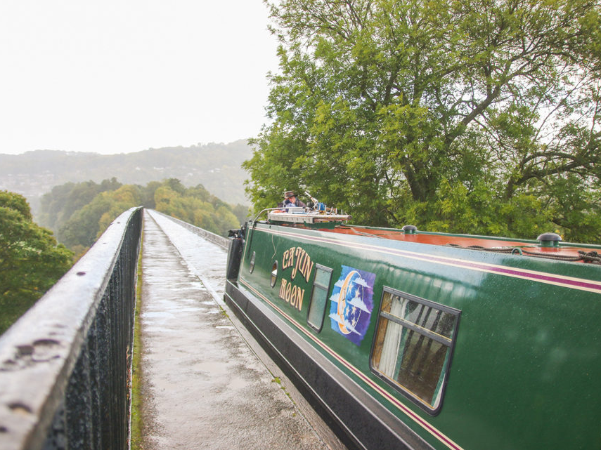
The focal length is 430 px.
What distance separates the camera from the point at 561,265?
244 centimetres

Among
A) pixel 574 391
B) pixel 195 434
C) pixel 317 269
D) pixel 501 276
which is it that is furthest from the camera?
pixel 317 269

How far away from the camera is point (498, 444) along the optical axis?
2548mm

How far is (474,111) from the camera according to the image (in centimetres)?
1539

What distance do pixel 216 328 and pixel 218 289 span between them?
3.45 metres

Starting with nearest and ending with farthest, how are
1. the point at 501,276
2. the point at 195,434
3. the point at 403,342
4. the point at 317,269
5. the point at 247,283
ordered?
the point at 501,276
the point at 403,342
the point at 195,434
the point at 317,269
the point at 247,283

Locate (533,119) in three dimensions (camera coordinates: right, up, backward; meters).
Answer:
(7.53, 3.40, -14.14)

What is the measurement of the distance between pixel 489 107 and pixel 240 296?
11735 millimetres

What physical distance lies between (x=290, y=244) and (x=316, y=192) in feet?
38.3

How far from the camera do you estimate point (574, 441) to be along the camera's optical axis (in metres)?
2.17

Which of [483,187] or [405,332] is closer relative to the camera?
[405,332]

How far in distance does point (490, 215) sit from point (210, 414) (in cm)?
1170

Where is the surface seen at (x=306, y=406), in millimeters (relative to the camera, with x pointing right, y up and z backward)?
(62, -2051, -4922)

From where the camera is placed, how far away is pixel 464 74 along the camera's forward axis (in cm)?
1486

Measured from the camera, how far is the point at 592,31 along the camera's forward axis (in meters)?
13.4

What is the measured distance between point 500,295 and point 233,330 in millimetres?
5697

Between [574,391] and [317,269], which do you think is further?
[317,269]

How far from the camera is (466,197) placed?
13651mm

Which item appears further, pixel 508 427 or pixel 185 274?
pixel 185 274

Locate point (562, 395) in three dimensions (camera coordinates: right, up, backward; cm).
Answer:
(135, -88, -226)

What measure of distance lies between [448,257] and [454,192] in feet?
36.2

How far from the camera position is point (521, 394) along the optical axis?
8.09ft

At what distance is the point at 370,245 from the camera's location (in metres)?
4.33
